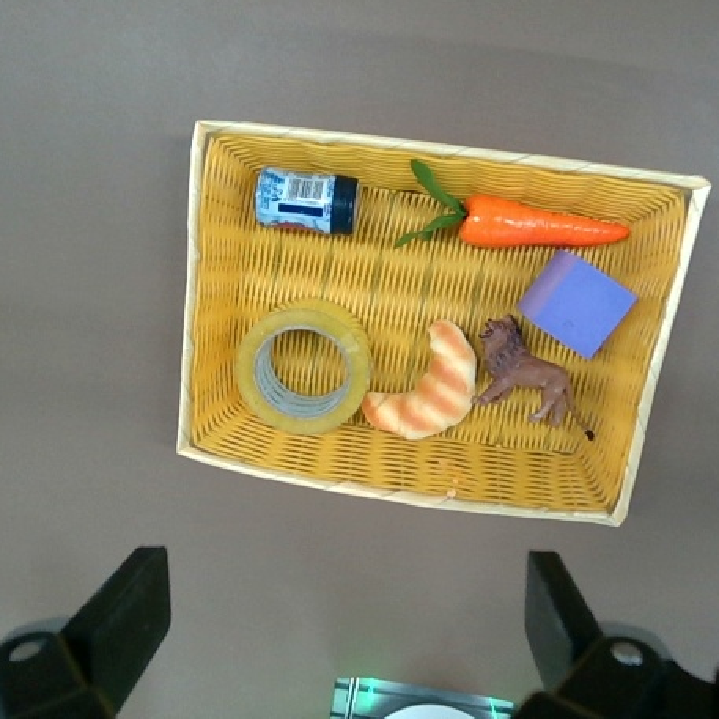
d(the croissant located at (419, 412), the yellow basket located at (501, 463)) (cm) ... 9.2
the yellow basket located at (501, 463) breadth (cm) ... 38.1
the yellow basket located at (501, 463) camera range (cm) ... 55.1
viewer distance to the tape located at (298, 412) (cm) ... 52.9
